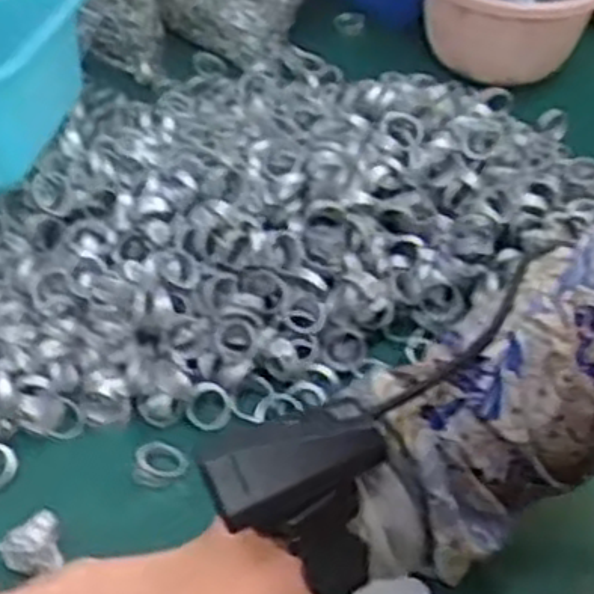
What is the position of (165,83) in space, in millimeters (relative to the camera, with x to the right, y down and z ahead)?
(-107, -174, 825)

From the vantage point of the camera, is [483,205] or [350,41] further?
[350,41]

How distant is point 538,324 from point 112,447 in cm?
24.4

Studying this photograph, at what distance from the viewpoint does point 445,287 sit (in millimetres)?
615

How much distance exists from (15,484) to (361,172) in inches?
10.80

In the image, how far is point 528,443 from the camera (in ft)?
1.440

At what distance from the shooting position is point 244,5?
2.748ft

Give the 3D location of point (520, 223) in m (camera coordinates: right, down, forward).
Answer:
(0.140, -0.046, 0.654)

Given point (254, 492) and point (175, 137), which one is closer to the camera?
point (254, 492)

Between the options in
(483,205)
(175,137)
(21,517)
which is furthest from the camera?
(175,137)

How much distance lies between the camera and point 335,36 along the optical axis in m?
0.914

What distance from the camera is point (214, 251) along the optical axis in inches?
23.62

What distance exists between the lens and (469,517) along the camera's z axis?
452mm

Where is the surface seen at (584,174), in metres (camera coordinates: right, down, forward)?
(0.198, -0.085, 0.720)

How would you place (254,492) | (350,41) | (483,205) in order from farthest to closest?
1. (350,41)
2. (483,205)
3. (254,492)

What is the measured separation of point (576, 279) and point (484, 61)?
434 mm

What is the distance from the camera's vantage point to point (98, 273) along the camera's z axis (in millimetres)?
579

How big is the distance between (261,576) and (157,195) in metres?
0.266

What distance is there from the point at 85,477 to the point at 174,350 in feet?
0.280

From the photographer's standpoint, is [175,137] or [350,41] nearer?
[175,137]

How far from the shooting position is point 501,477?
44.8 centimetres

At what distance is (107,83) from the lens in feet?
2.680

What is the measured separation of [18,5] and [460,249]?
342 millimetres
